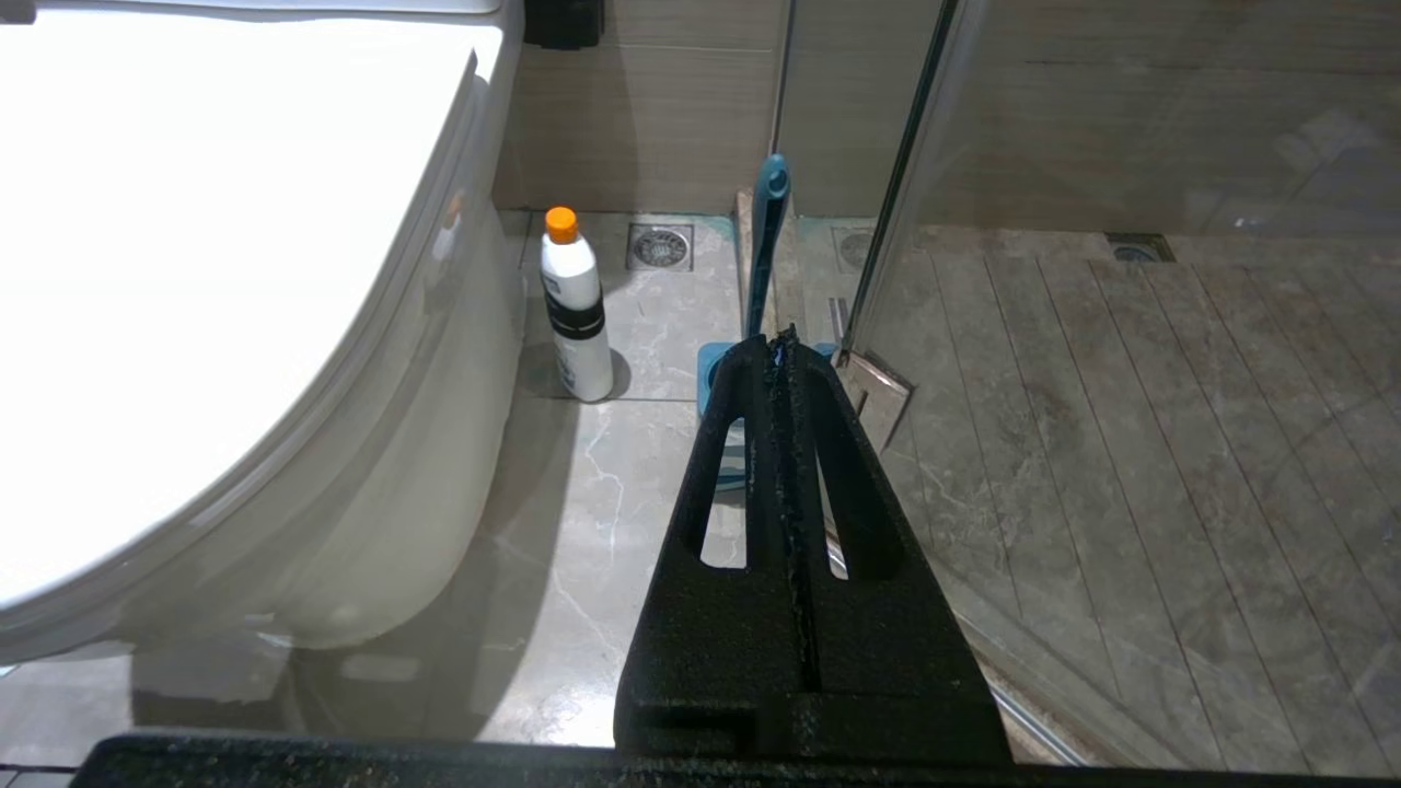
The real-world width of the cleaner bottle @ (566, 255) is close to 6.0 centimetres.
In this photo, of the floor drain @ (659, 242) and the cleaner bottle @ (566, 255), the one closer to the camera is the cleaner bottle.
